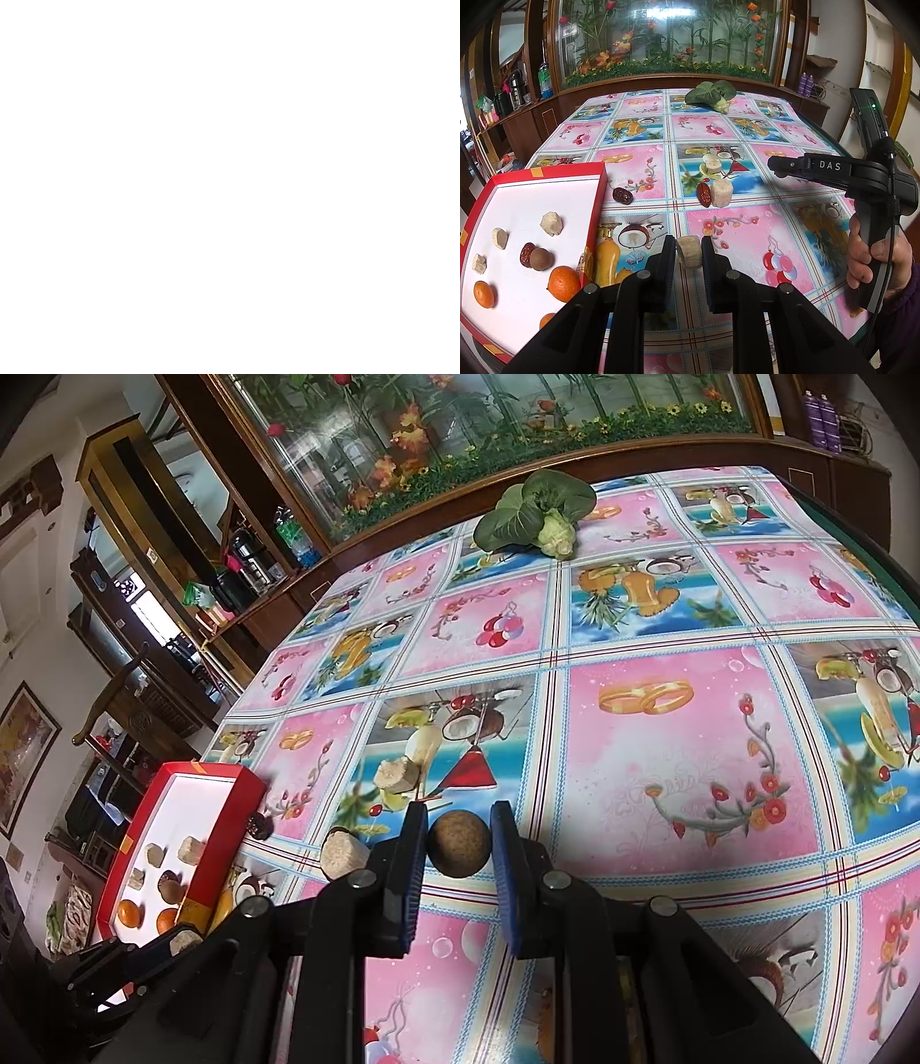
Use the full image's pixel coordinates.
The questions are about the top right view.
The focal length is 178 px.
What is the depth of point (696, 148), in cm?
29.8
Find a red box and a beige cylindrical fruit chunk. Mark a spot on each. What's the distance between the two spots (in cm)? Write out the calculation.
Red box: pixel (600, 187), depth ≈ 19.3 cm
Beige cylindrical fruit chunk: pixel (689, 255), depth ≈ 11.8 cm
Offset across the image ≈ 11.7 cm
Depth offset = 19.3 − 11.8 = 7.5 cm
Distance = √(offset across the image² + depth offset²) = √(11.7² + 7.5²) = 13.9 cm
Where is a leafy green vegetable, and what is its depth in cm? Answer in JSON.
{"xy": [710, 95], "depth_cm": 41.7}
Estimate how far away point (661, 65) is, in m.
1.043
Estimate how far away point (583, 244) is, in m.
0.156
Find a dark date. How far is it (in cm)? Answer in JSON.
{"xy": [622, 195], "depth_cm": 19.7}
